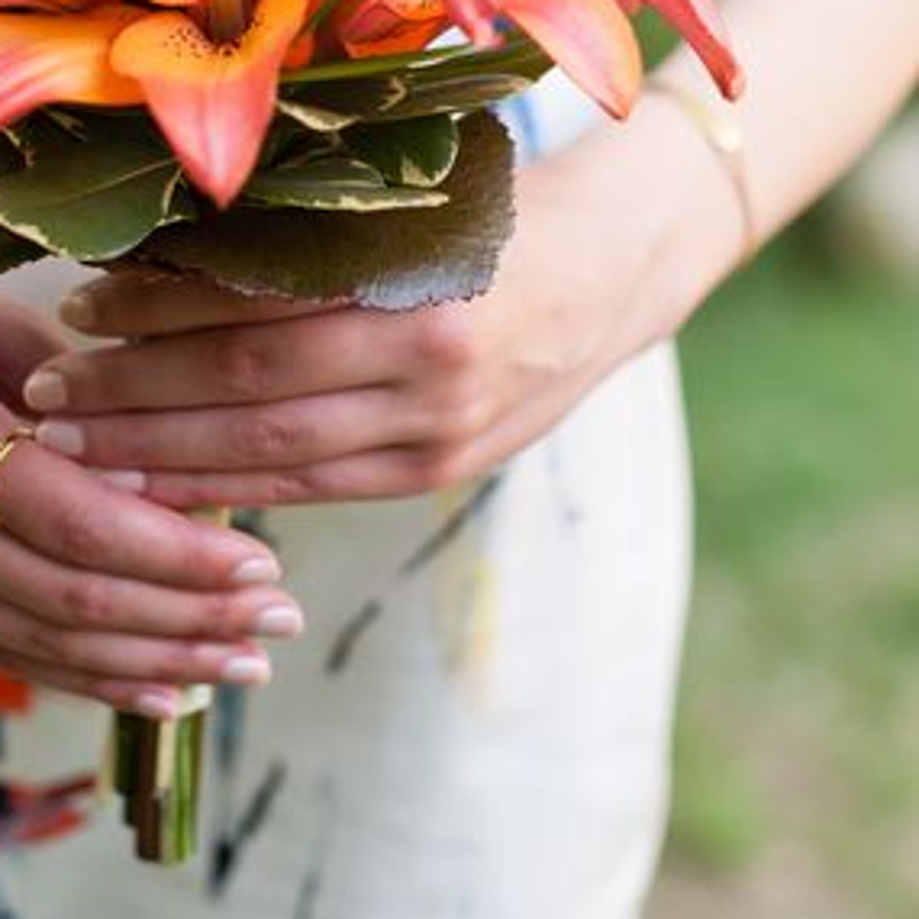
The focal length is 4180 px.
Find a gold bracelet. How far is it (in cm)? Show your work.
Pixel: (720, 143)
Edge pixels: (672, 79), (759, 249)
Span in pixels = √((759 - 672)² + (249 - 79)²) = 191 px
True span ≈ 4.5 cm
Depth = focal length × true span / span in pixels = 4180 × 4.5 / 191 = 98.5 cm
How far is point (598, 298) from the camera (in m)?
0.93
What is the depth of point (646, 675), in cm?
106.7
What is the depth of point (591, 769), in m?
1.05
